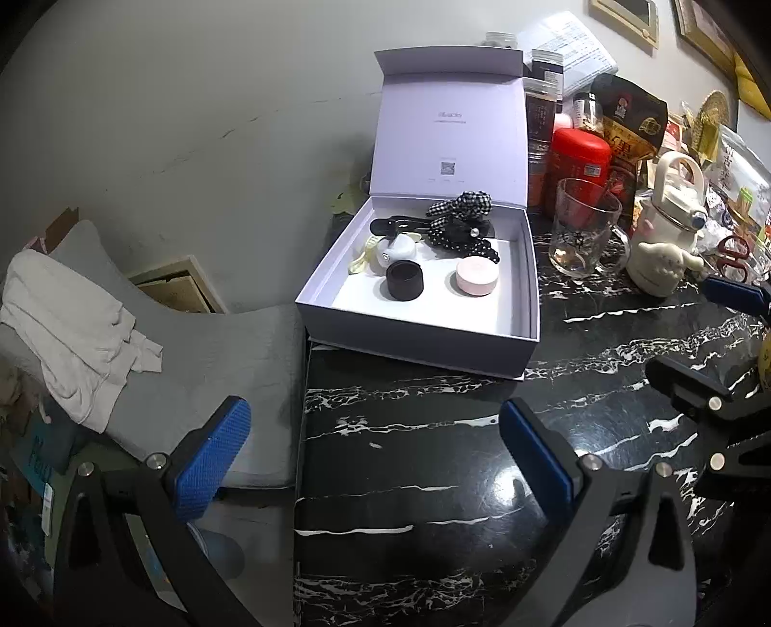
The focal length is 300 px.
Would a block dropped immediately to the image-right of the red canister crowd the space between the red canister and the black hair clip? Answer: No.
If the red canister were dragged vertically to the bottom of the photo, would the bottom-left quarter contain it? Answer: No.
